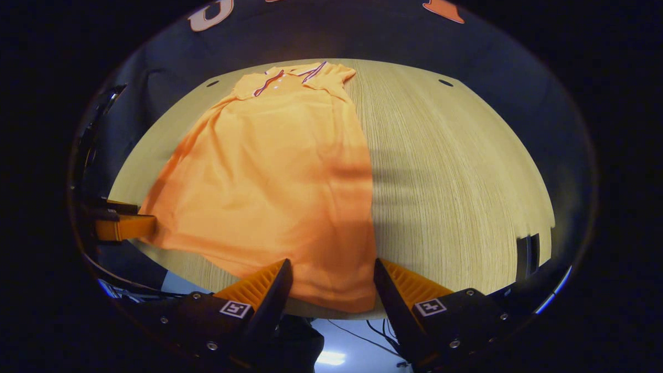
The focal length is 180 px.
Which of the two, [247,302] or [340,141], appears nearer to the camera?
[247,302]

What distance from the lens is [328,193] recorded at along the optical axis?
162mm

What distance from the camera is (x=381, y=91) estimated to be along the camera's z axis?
299 millimetres

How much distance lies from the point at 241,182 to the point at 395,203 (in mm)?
157

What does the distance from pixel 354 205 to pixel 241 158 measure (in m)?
0.141

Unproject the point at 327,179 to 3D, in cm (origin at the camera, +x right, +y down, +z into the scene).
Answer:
(-0.3, -0.8, 17.0)

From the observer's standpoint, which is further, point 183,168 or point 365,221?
point 183,168

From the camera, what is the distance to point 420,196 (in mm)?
166

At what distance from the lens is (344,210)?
0.504ft

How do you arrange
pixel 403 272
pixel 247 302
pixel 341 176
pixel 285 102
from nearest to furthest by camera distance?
pixel 247 302 → pixel 403 272 → pixel 341 176 → pixel 285 102

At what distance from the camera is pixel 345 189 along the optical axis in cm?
16.5

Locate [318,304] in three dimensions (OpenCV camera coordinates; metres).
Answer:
(-0.010, 0.106, 0.111)

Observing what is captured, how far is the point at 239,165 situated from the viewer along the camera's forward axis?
180mm

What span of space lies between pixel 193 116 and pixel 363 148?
38.0 cm

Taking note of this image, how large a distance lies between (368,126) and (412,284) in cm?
21.4

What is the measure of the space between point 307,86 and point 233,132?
17.3 cm

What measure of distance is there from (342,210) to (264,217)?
0.231 ft

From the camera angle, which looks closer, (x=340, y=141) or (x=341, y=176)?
(x=341, y=176)

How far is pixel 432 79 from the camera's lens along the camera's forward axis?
39.3 centimetres

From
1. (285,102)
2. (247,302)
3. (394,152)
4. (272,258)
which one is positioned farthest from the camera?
(285,102)

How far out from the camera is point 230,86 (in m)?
0.364

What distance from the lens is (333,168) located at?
0.178 meters

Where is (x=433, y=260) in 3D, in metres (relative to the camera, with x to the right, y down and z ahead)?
(0.093, 0.075, 0.128)
